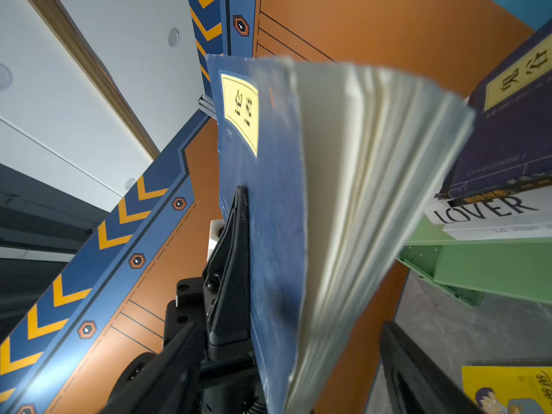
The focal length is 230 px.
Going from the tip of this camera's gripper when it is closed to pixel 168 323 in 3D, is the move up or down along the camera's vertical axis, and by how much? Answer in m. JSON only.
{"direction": "down", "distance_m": 0.023}

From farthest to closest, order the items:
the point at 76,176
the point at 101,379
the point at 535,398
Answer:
the point at 76,176
the point at 101,379
the point at 535,398

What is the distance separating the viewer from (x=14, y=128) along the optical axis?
1.436 m

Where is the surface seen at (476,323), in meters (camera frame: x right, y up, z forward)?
(0.447, -0.242, 0.494)

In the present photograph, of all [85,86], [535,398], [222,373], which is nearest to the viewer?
[222,373]

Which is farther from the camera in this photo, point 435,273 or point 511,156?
point 435,273

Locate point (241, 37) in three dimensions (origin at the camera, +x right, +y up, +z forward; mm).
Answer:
(-83, 389, 567)

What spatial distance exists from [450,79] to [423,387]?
19.53 inches

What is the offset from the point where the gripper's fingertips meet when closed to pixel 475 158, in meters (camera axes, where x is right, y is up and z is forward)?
(0.185, 0.091, 0.112)

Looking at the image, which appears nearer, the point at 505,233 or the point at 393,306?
the point at 505,233

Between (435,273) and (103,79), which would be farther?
(103,79)

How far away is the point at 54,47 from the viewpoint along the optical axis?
1378 millimetres

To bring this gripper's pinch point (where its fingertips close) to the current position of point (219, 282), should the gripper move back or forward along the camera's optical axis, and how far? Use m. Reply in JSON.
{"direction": "forward", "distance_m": 0.068}

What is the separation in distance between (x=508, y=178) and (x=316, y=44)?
17.25 inches

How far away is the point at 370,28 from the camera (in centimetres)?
39.6

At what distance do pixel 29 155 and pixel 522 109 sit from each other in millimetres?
2288

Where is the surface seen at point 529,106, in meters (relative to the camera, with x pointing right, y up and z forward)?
(0.204, 0.076, 0.172)

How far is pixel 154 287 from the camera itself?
72.5 cm

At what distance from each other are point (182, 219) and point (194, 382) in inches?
29.18

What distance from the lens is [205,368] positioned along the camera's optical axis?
0.136m

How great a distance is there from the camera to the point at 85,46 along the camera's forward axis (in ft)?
4.937

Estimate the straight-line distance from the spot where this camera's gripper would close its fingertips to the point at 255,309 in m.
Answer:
0.035

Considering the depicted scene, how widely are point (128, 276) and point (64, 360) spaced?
0.758 feet

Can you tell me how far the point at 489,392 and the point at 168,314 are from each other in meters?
0.571

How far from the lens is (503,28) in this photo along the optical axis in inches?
11.88

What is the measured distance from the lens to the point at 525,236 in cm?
21.7

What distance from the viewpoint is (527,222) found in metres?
0.203
